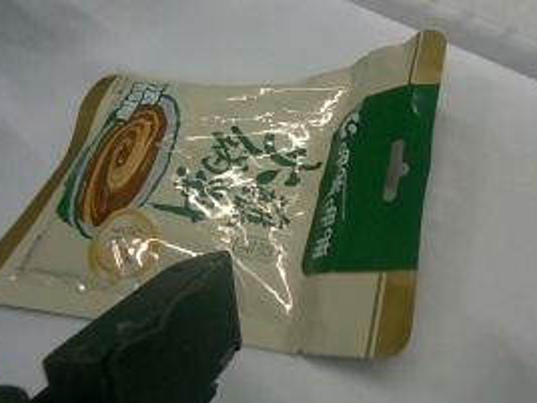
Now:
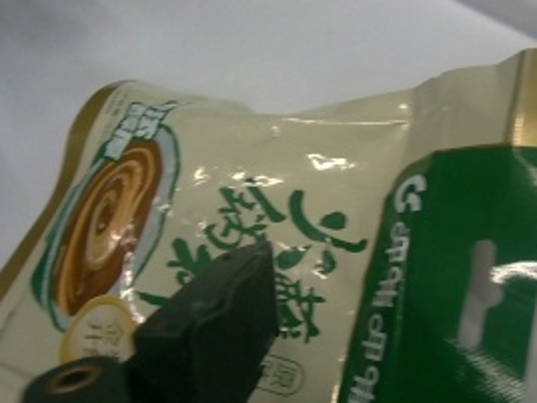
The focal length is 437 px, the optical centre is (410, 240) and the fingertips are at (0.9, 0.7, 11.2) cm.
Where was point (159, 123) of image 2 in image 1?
[160, 93]
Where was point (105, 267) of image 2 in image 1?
[125, 189]
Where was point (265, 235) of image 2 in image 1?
[247, 163]
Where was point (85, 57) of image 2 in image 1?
[83, 58]
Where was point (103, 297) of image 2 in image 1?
[123, 210]
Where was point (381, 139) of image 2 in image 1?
[331, 99]
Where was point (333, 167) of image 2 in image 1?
[297, 117]
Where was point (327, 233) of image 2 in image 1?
[292, 161]
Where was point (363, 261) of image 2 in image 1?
[319, 174]
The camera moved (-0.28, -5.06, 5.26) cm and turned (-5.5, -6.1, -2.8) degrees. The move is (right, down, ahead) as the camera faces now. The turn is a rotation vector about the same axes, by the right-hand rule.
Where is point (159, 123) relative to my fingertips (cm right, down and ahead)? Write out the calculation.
Same point in image 1: (160, 93)
Lens distortion: small
Without the rotation = (160, 93) rotated by (5.5, 6.1, 2.8) degrees = (219, 43)
Shift in y = 43 − 123 = -80 px
Pixels from centre = 43 − 240 = -197 px
Depth = (focal length × move down − pixels from centre × move ahead) ÷ shift = (437 × (-5.06) − (-197) × 5.26) ÷ (-80) = (-2211.22 − (-1036.22)) ÷ (-80) = -1175 ÷ (-80) = 14.7 cm
Right of the camera = (x − centre x) × depth ÷ focal length = (159 − 410) × 14.7 ÷ 437 = -8.4 cm
Down from the camera = (y − centre y) × depth ÷ focal length = (123 − 240) × 14.7 ÷ 437 = -3.9 cm
Offset = (right, down, depth) − fingertips = (-8.4, -3.9, 14.7) − (0.9, 0.7, 11.2) = (-9.3, -4.6, 3.5) cm
If I closed now, would that point be between the fingertips? no
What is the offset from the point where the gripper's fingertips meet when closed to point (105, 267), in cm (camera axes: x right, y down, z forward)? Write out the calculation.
Same point in image 1: (125, 189)
Lens distortion: small
Without the rotation = (125, 189) rotated by (5.5, 6.1, 2.8) degrees = (187, 138)
Shift in y = 138 − 267 = -129 px
Pixels from centre = 138 − 240 = -102 px
Depth = (focal length × move down − pixels from centre × move ahead) ÷ shift = (437 × (-5.06) − (-102) × 5.26) ÷ (-129) = (-2211.22 − (-536.52)) ÷ (-129) = -1674.7 ÷ (-129) = 13.0 cm
Right of the camera = (x − centre x) × depth ÷ focal length = (105 − 410) × 13.0 ÷ 437 = -9.1 cm
Down from the camera = (y − centre y) × depth ÷ focal length = (267 − 240) × 13.0 ÷ 437 = 0.8 cm
Offset = (right, down, depth) − fingertips = (-9.1, 0.8, 13.0) − (0.9, 0.7, 11.2) = (-10.0, 0.1, 1.8) cm
If I closed now, would that point be between the fingertips? no
